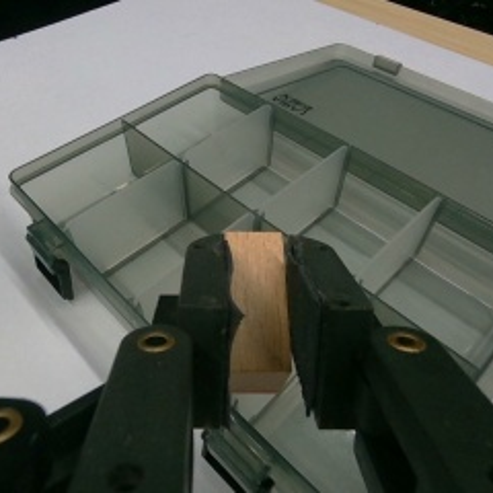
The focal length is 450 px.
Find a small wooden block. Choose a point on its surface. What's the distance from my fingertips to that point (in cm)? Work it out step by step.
Where the fingertips would meet: pixel (254, 271), depth: about 11.2 cm
Small wooden block: pixel (259, 344), depth: about 9.1 cm
Forward = object depth - fingertip depth = 9.1 - 11.2 = -2.1 cm
Right of the fingertips: about -0.1 cm
Down from the fingertips: about 1.3 cm
Straight-line distance = sqrt(forward^2 + right^2 + down^2) = sqrt((-2.1)^2 + (-0.1)^2 + 1.3^2) = 2.5 cm
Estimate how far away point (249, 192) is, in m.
0.25
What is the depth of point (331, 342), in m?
0.07
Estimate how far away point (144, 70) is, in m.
0.34
